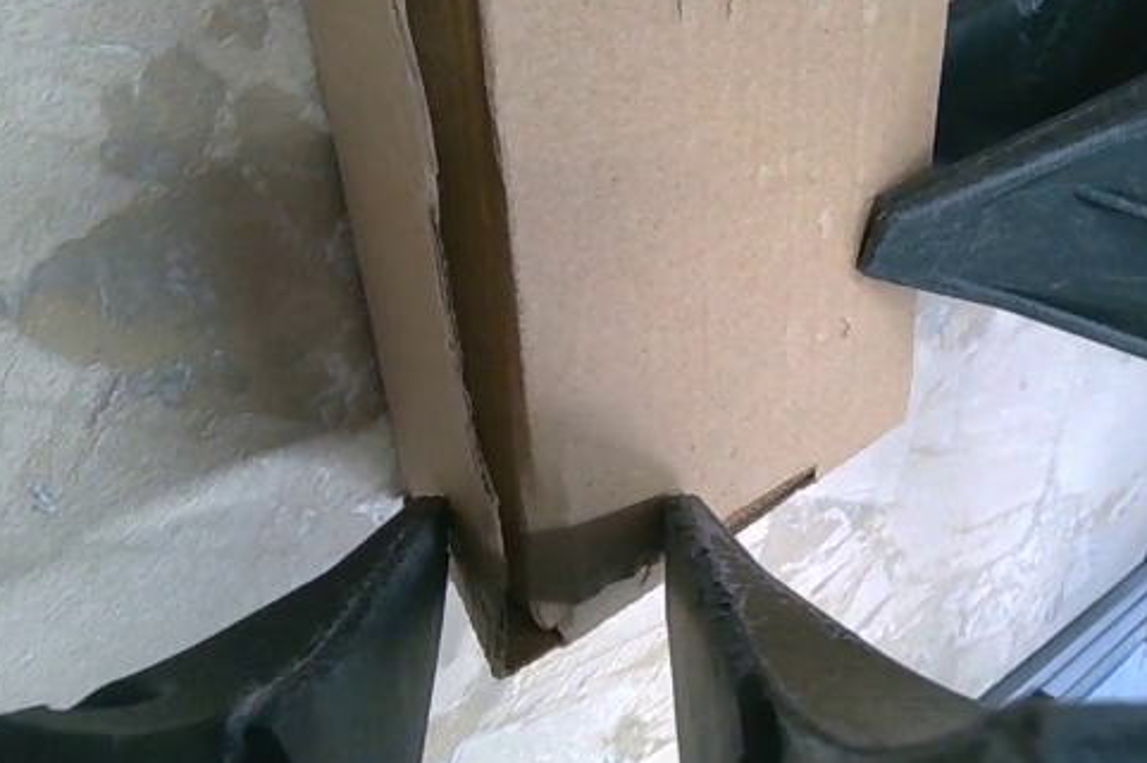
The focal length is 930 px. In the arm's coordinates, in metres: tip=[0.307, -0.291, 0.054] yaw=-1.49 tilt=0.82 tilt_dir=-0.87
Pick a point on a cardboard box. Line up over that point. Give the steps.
Cardboard box: pixel (630, 17)
Where the gripper would land: (556, 516)
Error right in the picture: about 0.000 m
Error up in the picture: about 0.075 m
Picture right, in the arm's axes = (cos(yaw), sin(yaw)) = (cos(-1.49), sin(-1.49)) = (0.081, -0.997)
Picture up, in the arm's axes = (-sin(yaw), cos(yaw)) = (0.997, 0.081)
Move = error right * picture right + error up * picture up = 0.000 * (0.081, -0.997) + 0.075 * (0.997, 0.081) = (0.075, 0.006) m
Target = tip + move = (0.307, -0.291) + (0.075, 0.006) = (0.382, -0.285) m
Distance to move = sqrt(0.075^2 + 0.006^2) = 0.075 m
Already lined up (within 0.02 m)? 0.075 >= 0.02, so no
